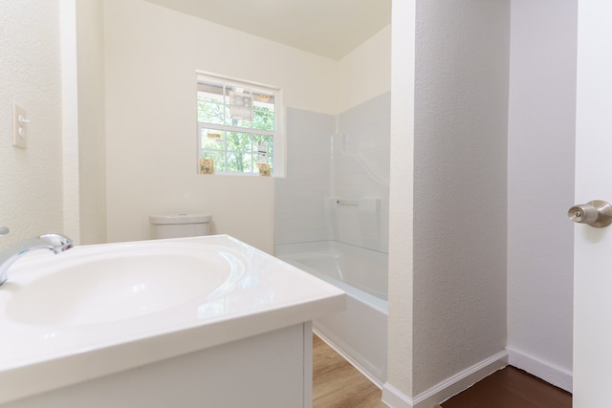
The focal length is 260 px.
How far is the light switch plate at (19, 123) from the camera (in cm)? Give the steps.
Endpoints: (20, 106), (21, 148)
True size ~ 11.4 cm
Size in the image = sqrt((21 - 20)**2 + (148 - 106)**2) = 42 px
Distance from the camera = focal length * true size / size in the image = 260 * 11.4 / 42 = 70.6 cm
